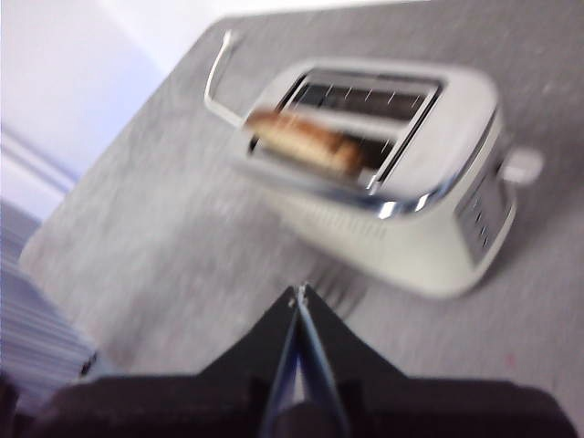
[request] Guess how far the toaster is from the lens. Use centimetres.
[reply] 29.7 cm
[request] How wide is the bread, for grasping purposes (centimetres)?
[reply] 3.3 cm
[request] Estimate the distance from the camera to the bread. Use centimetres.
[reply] 36.0 cm
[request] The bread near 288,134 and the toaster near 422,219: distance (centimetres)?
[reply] 13.8 cm
